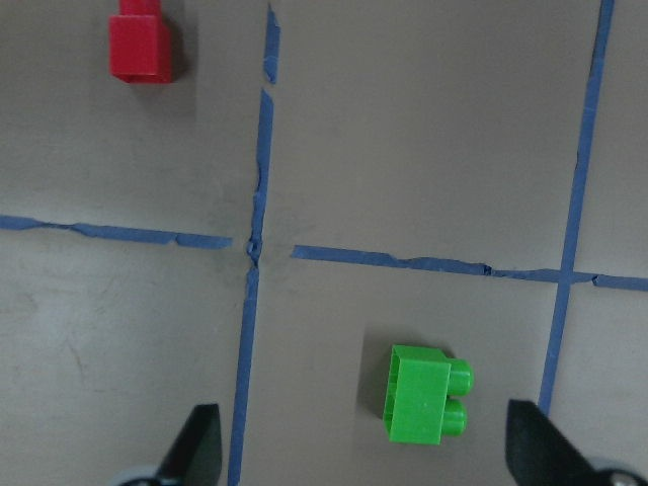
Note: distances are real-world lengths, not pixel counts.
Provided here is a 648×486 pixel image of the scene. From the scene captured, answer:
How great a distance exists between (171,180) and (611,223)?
333 mm

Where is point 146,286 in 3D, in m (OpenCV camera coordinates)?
(-0.136, 0.033, 0.357)

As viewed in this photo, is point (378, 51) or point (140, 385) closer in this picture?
point (378, 51)

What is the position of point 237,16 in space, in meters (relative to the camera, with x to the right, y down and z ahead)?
(-0.063, -0.160, 0.333)

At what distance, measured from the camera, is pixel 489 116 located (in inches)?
13.63

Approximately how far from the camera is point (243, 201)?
0.350m

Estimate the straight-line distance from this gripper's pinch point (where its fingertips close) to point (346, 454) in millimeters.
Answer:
244

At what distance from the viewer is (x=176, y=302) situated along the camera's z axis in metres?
0.359

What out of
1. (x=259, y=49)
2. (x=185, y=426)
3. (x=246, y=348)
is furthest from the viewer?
(x=246, y=348)

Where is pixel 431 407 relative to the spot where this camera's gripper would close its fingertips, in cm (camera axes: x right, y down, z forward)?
(6.4, 6.1, 17.9)

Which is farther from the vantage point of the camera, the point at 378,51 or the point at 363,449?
the point at 363,449

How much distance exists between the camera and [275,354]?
1.198 feet

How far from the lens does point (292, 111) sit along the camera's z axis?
0.343 meters

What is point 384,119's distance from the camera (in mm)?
345

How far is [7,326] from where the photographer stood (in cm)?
35.8

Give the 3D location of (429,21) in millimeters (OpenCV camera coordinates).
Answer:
(74, -158, 337)

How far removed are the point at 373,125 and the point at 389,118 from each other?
1.3 cm

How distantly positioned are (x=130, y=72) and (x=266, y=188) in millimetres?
118

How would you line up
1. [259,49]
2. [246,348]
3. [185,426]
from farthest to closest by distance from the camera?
[246,348]
[259,49]
[185,426]

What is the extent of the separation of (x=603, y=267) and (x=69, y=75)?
16.64 inches

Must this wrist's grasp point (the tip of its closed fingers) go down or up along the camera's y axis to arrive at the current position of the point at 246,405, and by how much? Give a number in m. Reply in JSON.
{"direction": "down", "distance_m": 0.070}

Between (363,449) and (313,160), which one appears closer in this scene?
(313,160)

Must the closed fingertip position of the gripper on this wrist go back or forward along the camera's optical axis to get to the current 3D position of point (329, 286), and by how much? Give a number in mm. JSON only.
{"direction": "forward", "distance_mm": 199}

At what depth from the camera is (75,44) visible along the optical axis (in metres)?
0.333

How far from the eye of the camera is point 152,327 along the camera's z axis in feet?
1.184

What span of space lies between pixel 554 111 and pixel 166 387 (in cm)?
36.0

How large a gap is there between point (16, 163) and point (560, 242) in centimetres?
41.0
